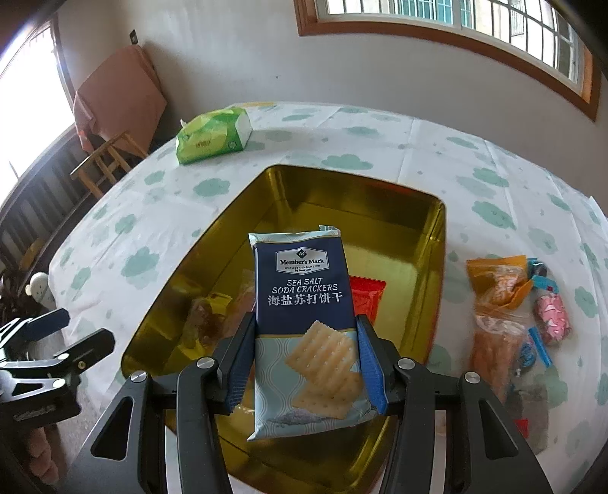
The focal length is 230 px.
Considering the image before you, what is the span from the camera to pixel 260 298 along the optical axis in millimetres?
118

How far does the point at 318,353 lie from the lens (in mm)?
101

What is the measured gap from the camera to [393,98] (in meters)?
0.865

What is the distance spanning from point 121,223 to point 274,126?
0.344 meters

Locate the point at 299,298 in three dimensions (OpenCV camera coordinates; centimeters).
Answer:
(-0.3, 2.1, 11.8)

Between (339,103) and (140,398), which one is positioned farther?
(339,103)

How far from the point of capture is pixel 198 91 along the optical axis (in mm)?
1343

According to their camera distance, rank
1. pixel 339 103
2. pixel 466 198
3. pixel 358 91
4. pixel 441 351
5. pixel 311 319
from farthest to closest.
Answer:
pixel 339 103 > pixel 358 91 > pixel 466 198 > pixel 441 351 > pixel 311 319

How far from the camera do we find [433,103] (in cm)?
77.6

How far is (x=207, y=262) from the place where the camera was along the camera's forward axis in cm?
18.6

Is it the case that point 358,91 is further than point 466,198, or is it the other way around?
point 358,91

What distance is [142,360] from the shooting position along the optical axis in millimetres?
132

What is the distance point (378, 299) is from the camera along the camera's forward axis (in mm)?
167

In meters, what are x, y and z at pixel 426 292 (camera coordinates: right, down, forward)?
(0.096, 0.027, 0.166)

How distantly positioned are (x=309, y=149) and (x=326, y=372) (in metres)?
0.326

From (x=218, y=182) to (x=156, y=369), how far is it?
26.1cm

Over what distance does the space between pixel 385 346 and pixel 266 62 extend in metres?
1.490
